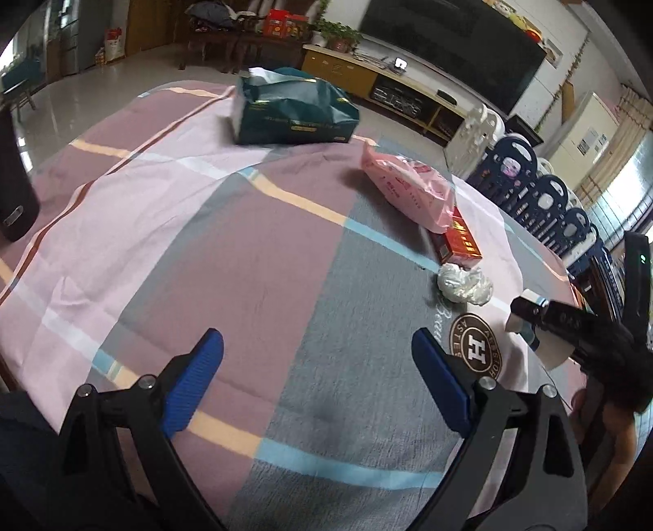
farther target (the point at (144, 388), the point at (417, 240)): The point at (417, 240)
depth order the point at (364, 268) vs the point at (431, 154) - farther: The point at (431, 154)
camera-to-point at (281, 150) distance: 0.279 m
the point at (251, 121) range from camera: 0.248 m
